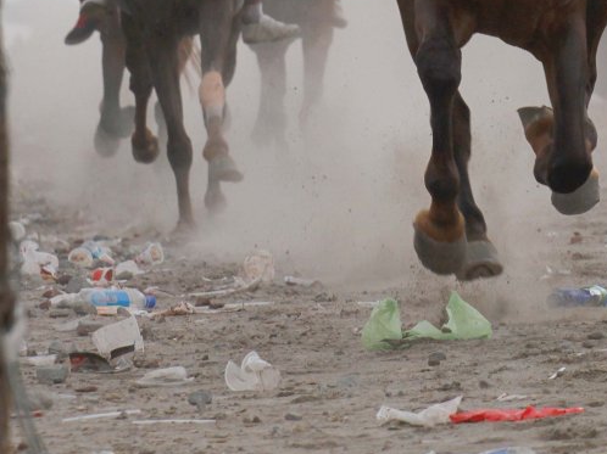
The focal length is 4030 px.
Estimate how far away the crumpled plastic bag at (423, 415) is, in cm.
1117.2
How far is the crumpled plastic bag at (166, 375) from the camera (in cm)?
1331.2
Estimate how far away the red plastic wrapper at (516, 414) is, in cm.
1105.5
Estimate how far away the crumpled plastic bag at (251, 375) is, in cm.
1292.2
